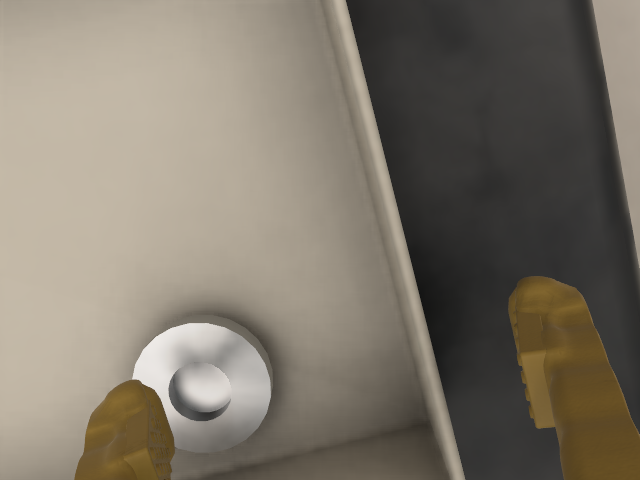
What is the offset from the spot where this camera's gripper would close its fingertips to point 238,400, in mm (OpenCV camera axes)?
(-30, 14, 21)

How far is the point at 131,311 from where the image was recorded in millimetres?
198

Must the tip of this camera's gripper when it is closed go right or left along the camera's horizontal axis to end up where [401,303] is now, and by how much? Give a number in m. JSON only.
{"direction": "right", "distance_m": 0.020}

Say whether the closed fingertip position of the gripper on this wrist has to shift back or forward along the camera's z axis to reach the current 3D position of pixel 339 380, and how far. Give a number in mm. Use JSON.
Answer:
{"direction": "forward", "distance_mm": 32}

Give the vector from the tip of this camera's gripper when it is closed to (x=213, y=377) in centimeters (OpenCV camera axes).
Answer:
(-3.9, 0.8, 2.6)

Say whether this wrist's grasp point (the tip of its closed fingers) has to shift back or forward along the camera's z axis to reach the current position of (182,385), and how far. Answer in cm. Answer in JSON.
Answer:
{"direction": "forward", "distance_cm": 2.6}

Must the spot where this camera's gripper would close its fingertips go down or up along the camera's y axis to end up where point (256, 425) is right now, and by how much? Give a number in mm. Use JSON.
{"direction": "down", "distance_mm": 23}

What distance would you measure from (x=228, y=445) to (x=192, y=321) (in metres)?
0.042

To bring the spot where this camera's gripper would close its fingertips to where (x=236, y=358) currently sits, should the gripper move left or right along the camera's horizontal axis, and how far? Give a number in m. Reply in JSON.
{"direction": "left", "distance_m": 0.031}

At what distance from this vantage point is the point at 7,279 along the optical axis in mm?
196

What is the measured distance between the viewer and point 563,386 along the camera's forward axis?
4.44 inches

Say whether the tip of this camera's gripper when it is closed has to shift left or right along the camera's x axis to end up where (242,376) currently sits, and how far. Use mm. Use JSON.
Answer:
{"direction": "left", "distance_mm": 29}

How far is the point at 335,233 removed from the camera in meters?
0.192

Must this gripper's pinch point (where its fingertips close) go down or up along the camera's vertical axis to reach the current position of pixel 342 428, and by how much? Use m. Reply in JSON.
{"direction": "down", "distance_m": 0.028}

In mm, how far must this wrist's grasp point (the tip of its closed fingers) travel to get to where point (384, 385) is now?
38

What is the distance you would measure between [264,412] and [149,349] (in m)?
0.041

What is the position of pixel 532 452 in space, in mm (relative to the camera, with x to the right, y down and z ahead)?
(73, 73, 209)

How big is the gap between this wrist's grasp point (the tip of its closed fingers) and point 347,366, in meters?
0.032

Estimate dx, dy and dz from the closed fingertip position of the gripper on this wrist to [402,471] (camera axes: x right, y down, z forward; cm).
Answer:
(2.0, 3.2, 1.0)

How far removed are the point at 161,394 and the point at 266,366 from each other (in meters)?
0.034
